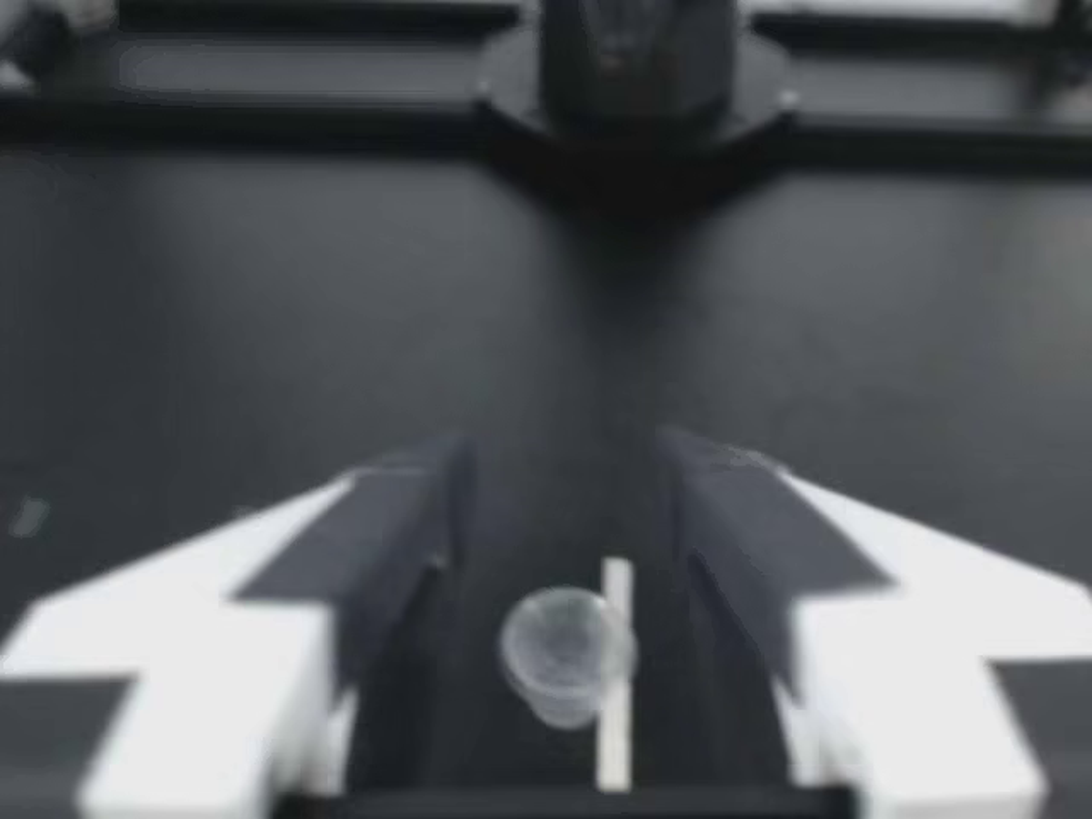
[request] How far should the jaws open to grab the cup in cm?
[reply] ~4.3 centimeters
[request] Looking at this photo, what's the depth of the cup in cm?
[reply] ~37.1 centimeters
